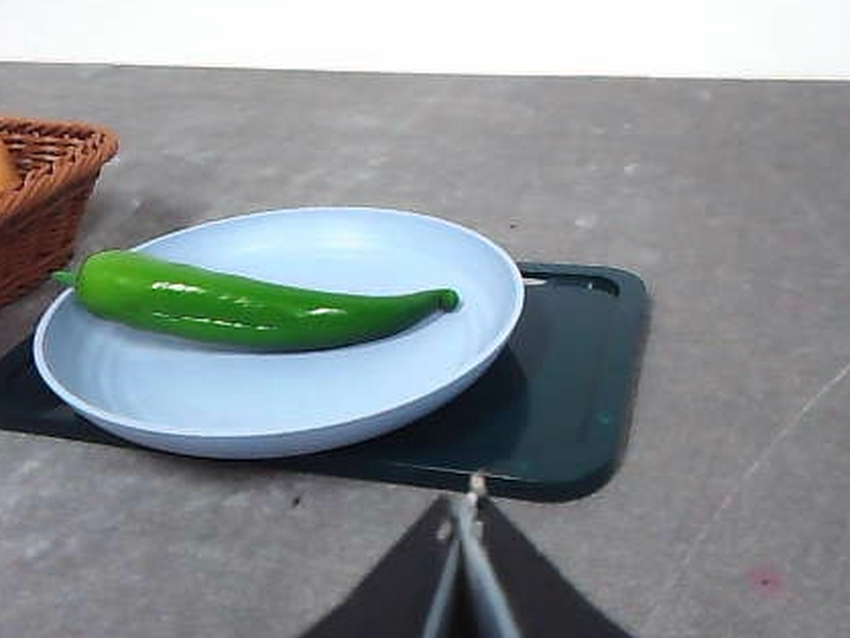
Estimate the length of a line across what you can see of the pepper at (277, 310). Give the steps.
Physical size ≈ 14.4 cm
Endpoints: (69, 285), (410, 326)
Apparent size = √((410 - 69)² + (326 - 285)²) = 343 px
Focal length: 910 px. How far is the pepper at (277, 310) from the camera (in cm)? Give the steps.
Depth = focal length × physical size / apparent size = 910 × 14.4 / 343 = 38.2 cm
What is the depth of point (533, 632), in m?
0.090
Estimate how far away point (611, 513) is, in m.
0.313
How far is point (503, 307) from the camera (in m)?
0.389
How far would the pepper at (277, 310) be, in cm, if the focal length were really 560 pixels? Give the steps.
Depth = focal length × physical size / apparent size = 560 × 14.4 / 343 = 23.5 cm
